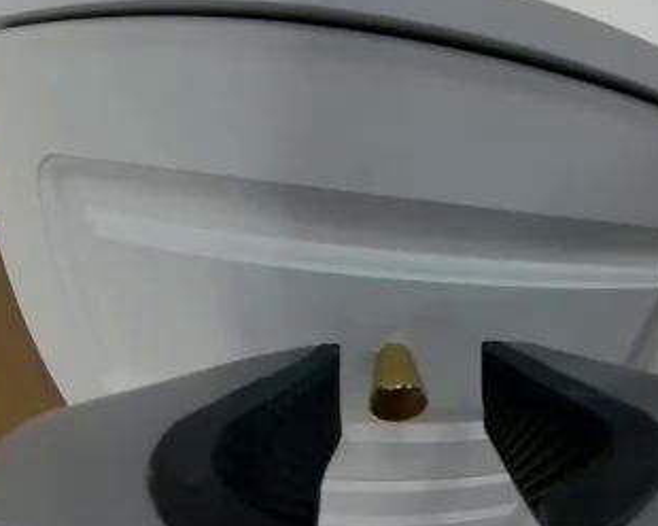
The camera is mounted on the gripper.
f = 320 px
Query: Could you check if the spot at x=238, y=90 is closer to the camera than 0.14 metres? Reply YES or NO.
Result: YES
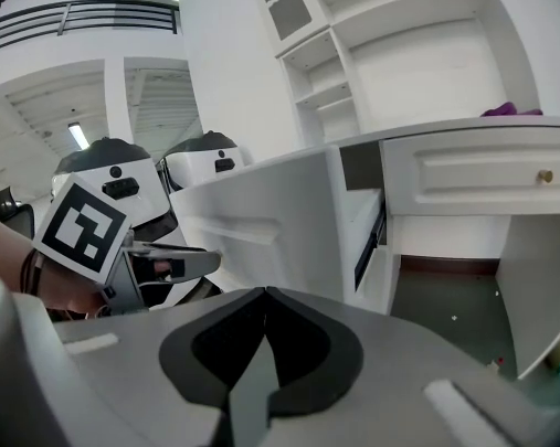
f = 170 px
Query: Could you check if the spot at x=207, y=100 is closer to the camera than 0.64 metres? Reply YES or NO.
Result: NO
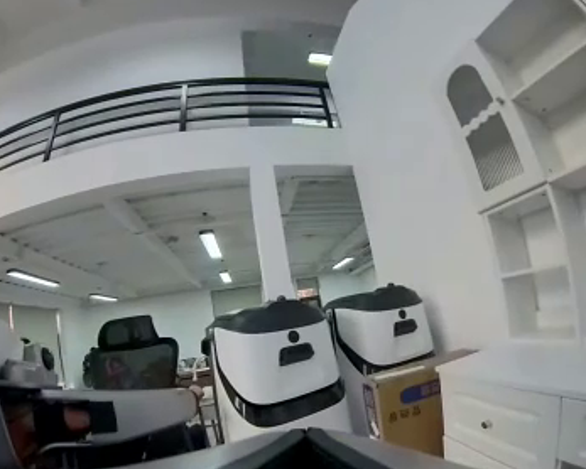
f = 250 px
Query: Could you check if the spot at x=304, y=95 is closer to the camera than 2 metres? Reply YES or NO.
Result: NO
